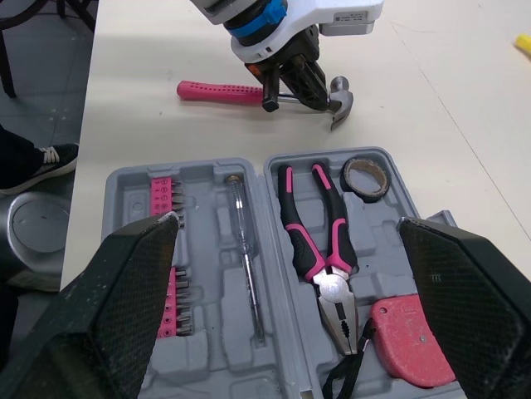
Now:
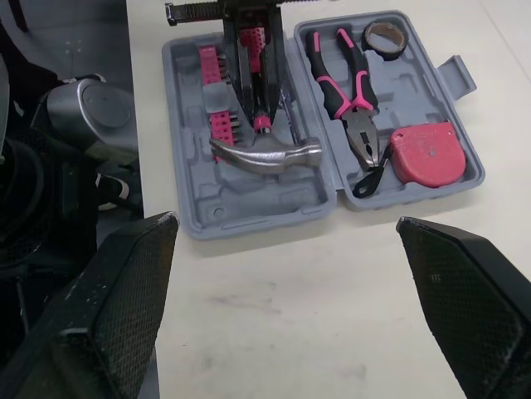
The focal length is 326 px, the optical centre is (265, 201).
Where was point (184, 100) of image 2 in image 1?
hidden
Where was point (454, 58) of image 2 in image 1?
[442, 213]
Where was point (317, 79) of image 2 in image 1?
[286, 227]
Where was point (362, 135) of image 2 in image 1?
[337, 306]
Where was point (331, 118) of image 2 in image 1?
[300, 281]
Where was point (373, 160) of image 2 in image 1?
[350, 346]
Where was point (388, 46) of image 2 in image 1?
[369, 187]
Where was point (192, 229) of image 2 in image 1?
out of view
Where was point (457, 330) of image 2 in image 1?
on the gripper
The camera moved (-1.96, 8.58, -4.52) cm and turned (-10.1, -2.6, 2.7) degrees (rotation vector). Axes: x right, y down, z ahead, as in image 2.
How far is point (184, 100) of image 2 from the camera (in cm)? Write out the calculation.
Match in image 1: hidden, so can't triangulate
Estimated depth: about 29.3 cm
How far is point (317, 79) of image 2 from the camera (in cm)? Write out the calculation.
Match in image 1: (286, 227)
Lens distortion: small
With the camera's turn undone = (286, 227) rotated by (10.1, 2.6, -2.7) degrees = (301, 168)
Shift in y = 168 - 79 = 89 px
Pixels from centre = 168 - 201 = -33 px
Depth = (focal length * move down - pixels from centre * move ahead) / shift = (326 * 8.58 - (-33) * (-4.52)) / 89 = (2797.08 - 149.16) / 89 = 2647.92 / 89 = 29.8 cm
